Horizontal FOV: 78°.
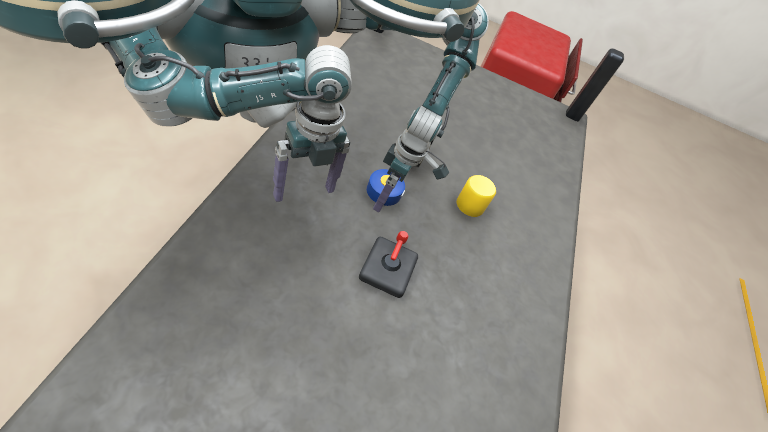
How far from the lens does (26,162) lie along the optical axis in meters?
2.056

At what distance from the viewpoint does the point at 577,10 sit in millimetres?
3774

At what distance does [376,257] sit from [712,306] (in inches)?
91.67

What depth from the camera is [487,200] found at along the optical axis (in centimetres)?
135.4

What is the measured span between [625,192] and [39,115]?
326.7 centimetres

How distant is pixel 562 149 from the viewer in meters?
1.739

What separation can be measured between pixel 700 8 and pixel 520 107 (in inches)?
105.15

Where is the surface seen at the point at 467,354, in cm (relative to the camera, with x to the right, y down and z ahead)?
(19.7, 32.6, 112.3)

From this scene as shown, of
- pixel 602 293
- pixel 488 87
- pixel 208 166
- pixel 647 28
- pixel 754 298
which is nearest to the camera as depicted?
pixel 488 87

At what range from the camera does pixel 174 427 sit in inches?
34.43

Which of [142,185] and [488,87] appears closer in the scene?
[488,87]

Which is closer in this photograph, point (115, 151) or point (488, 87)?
point (488, 87)

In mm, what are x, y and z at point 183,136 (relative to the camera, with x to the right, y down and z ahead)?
(-999, -396, 2375)

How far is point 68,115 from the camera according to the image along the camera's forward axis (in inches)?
89.38

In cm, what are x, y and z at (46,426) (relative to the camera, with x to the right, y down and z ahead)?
(-58.4, 36.4, 82.6)

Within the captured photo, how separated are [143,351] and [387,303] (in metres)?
0.530

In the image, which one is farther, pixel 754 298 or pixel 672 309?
pixel 754 298

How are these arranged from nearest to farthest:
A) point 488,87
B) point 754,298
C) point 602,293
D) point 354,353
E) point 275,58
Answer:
point 275,58
point 354,353
point 488,87
point 602,293
point 754,298

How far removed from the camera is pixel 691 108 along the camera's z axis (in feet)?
13.095

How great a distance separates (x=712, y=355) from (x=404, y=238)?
2077 mm

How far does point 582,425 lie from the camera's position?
197.0cm

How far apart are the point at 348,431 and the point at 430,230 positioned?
1.907 ft

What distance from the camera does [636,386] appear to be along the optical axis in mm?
2156
